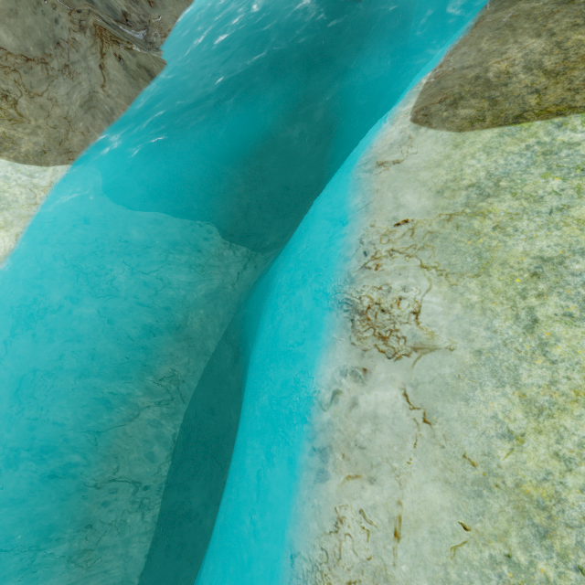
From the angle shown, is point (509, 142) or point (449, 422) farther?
point (509, 142)

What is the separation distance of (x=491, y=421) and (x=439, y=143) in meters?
4.97

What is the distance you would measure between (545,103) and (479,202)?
2265 mm

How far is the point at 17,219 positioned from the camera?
11.2 meters

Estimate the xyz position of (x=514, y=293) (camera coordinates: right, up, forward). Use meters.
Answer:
(3.14, -0.02, 4.14)

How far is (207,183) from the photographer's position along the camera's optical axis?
14.2m

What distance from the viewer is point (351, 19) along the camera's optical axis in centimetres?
1438

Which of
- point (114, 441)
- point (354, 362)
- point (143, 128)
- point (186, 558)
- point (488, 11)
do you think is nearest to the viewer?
point (354, 362)

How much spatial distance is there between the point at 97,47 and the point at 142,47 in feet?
6.53

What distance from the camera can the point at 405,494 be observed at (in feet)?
12.2

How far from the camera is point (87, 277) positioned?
36.4 feet

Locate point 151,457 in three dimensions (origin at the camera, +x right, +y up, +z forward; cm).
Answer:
(-573, -669, 1186)

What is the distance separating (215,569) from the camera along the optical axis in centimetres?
548

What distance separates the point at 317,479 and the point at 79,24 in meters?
17.7

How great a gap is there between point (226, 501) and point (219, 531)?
1.70 feet

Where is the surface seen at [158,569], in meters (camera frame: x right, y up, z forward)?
(-4.65, -9.64, 10.16)

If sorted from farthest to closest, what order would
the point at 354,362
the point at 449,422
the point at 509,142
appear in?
the point at 509,142, the point at 354,362, the point at 449,422

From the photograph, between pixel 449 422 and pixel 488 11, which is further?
pixel 488 11

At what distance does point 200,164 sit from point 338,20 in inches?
414

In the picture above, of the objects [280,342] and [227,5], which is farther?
[227,5]

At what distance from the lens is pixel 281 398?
5.58 m

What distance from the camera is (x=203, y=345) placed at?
12.1 metres

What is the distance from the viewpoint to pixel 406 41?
421 inches
